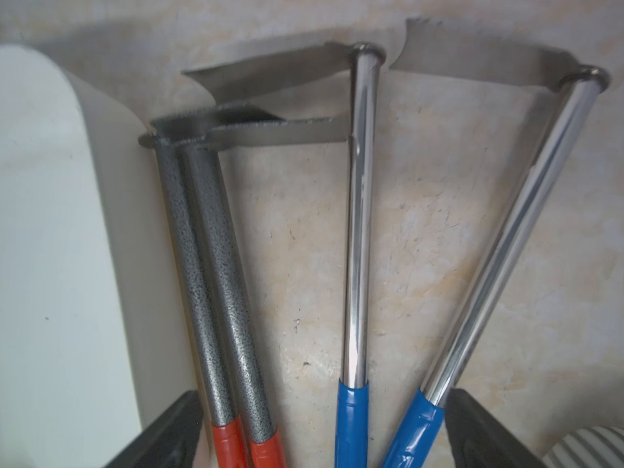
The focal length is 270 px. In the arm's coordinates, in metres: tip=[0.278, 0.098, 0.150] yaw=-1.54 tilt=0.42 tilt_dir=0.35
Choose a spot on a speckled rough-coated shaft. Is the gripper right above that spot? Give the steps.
Speckled rough-coated shaft: at (221, 252)
Going straight down, the gripper lands at: (349, 295)
Error right in the picture ≈ -0.102 m
Error up in the picture ≈ 0.029 m
Picture right, in the arm's axes = (cos(yaw), sin(yaw)) = (cos(-1.54), sin(-1.54)) = (0.031, -1.000)
Picture up, in the arm's axes = (-sin(yaw), cos(yaw)) = (1.000, 0.031)
Move = error right × picture right + error up × picture up = -0.102 × (0.031, -1.000) + 0.029 × (1.000, 0.031) = (0.026, 0.103) m
Goal = tip + move = (0.278, 0.098) + (0.026, 0.103) = (0.304, 0.201) m
Length of the move = √(0.026² + 0.103²) = 0.106 m
Lined up (within 0.02 m)? 0.106 ≥ 0.02, so no
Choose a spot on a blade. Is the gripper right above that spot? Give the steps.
Blade: at (454, 49)
Going straight down, the gripper lands at: (349, 295)
Error right in the picture ≈ 0.069 m
Error up in the picture ≈ 0.164 m
Picture right, in the arm's axes = (cos(yaw), sin(yaw)) = (cos(-1.54), sin(-1.54)) = (0.031, -1.000)
Picture up, in the arm's axes = (-sin(yaw), cos(yaw)) = (1.000, 0.031)
Move = error right × picture right + error up × picture up = 0.069 × (0.031, -1.000) + 0.164 × (1.000, 0.031) = (0.166, -0.064) m
Goal = tip + move = (0.278, 0.098) + (0.166, -0.064) = (0.444, 0.034) m
Length of the move = √(0.166² + (-0.064)²) = 0.178 m
Lined up (within 0.02 m)? 0.178 ≥ 0.02, so no
